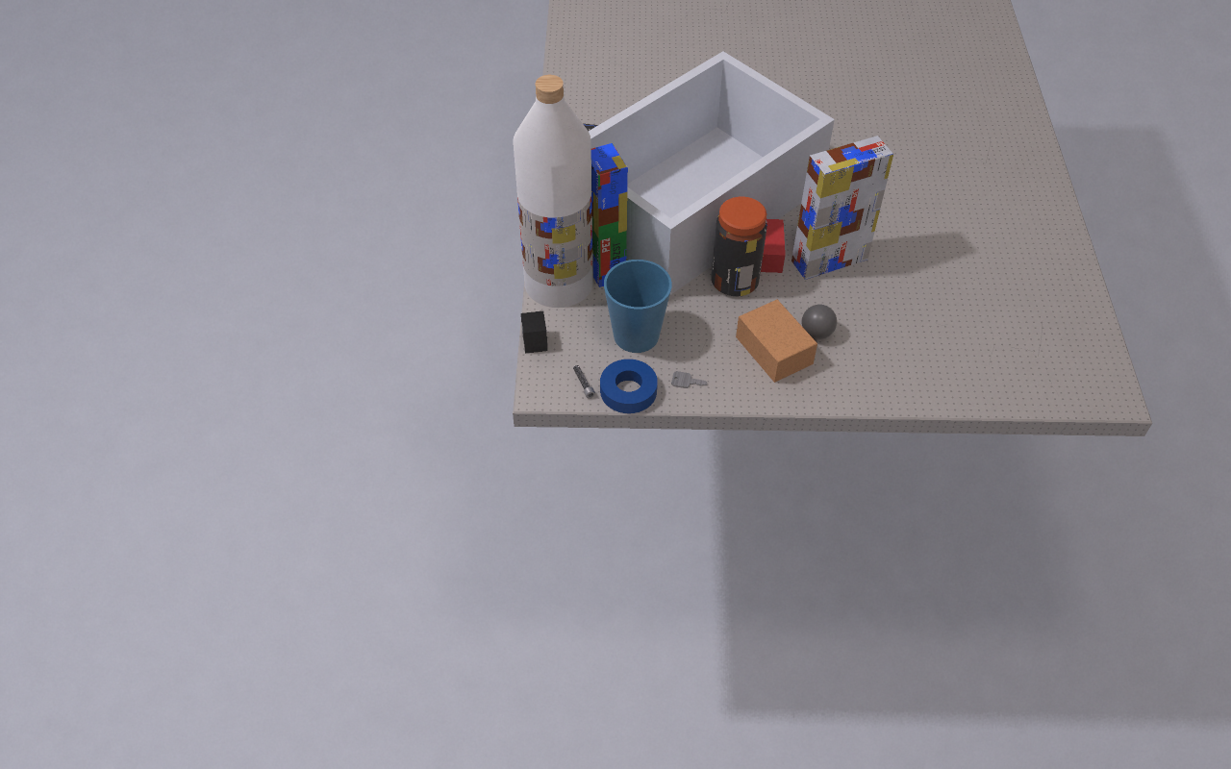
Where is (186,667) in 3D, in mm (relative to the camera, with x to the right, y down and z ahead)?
(-720, 475, 1967)

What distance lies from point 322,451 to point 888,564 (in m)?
1.076

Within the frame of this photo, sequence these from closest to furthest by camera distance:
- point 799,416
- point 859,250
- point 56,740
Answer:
point 799,416, point 859,250, point 56,740

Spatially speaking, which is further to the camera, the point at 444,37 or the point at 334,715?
the point at 444,37

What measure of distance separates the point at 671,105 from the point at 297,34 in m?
1.831

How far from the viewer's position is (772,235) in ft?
4.974

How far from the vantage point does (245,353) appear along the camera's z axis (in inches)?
94.30

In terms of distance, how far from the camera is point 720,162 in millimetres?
1647

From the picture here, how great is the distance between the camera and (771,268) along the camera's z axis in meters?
1.514

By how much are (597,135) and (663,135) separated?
0.139m

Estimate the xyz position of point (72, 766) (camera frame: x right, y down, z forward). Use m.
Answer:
(-0.862, 0.607, 1.861)

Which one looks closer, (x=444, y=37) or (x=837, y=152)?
(x=837, y=152)

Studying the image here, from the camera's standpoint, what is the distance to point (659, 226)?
1.413 metres

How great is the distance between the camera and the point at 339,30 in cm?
308.6

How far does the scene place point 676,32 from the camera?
6.050ft

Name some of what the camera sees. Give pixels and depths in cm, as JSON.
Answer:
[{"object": "box", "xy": [608, 210], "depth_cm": 140.1}, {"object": "jar", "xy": [739, 246], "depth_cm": 141.6}]

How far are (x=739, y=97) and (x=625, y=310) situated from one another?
438 millimetres

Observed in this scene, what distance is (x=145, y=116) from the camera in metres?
2.862
